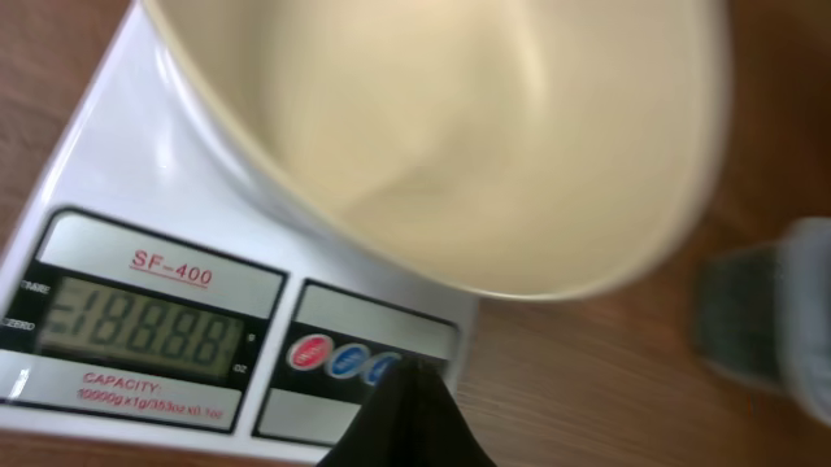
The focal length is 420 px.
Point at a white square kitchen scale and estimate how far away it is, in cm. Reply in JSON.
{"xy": [144, 170], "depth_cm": 12.7}
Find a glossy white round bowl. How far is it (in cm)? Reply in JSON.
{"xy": [494, 130], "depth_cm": 16.6}
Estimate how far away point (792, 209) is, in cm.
38.5
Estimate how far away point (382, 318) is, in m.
0.159
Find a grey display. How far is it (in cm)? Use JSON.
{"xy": [136, 336], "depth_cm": 12.5}
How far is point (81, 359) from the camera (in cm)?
11.9
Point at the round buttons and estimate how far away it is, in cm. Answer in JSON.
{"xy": [340, 359], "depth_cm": 15.2}
